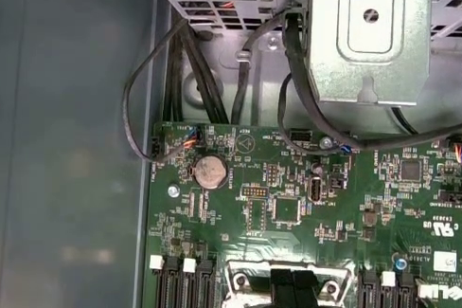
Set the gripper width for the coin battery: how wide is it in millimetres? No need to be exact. About 23 mm
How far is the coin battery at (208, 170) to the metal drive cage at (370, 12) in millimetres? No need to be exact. About 132 mm
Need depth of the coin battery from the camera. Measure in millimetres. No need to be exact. About 231 mm
